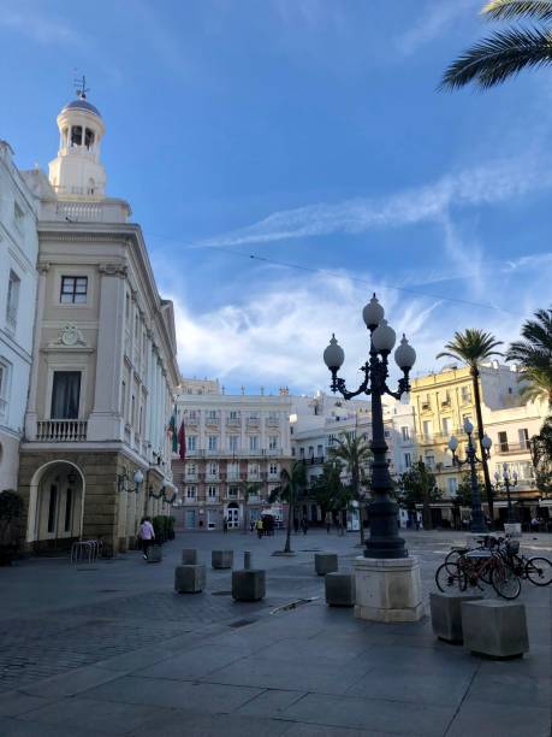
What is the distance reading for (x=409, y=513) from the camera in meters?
66.2

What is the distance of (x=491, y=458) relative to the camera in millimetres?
60656

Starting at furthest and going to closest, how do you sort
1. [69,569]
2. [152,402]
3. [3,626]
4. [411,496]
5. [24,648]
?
1. [411,496]
2. [152,402]
3. [69,569]
4. [3,626]
5. [24,648]

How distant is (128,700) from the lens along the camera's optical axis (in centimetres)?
547

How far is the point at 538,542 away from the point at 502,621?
2937cm

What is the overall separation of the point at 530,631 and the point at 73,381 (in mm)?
22992

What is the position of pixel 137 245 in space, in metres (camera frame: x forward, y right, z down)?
(29.45, -6.63, -5.91)

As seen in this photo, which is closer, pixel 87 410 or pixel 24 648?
pixel 24 648

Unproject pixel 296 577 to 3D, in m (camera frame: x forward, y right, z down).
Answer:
(16.78, 0.56, 5.70)

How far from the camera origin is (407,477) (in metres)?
61.7

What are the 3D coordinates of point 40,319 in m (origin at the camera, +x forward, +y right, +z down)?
(27.41, -10.51, -2.17)

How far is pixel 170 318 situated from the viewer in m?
50.2

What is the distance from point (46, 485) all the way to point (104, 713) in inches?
946

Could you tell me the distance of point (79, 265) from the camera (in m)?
28.2

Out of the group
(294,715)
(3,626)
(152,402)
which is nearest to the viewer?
(294,715)

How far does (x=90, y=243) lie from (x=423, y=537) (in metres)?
29.3

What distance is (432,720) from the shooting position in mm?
4645

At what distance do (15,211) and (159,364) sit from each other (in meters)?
20.8

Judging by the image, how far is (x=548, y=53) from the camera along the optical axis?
12156 millimetres

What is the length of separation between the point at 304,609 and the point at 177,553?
2081 cm

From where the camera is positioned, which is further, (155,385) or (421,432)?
(421,432)

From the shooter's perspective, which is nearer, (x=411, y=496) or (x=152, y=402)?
(x=152, y=402)

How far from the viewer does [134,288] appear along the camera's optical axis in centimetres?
3097
